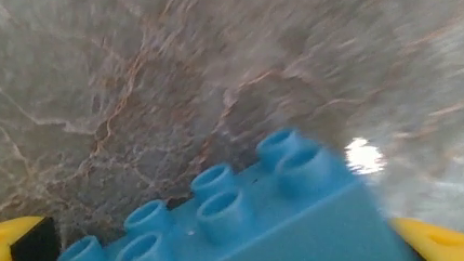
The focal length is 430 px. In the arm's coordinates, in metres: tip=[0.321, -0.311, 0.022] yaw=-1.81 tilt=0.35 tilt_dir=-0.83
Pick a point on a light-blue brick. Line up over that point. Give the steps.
Light-blue brick: at (225, 253)
Where the gripper would land: (214, 237)
Offset right in the image ≈ -0.004 m
Offset up in the image ≈ 0.012 m, after correcting for the viewing angle (in raw pixels, the point is below the landing spot)
Image right, in the arm's axes = (cos(yaw), sin(yaw)) = (cos(-1.81), sin(-1.81)) = (-0.237, -0.972)
Image up, in the arm's axes = (-sin(yaw), cos(yaw)) = (0.972, -0.237)
Move = offset right × image right + offset up × image up = -0.004 × (-0.237, -0.972) + 0.012 × (0.972, -0.237) = (0.013, 0.001) m
New position = tip + move = (0.321, -0.311) + (0.013, 0.001) = (0.334, -0.310) m
Distance to move = √(0.013² + 0.001²) = 0.013 m
Lined up before moving (within 0.02 m)? 0.013 < 0.02, so yes
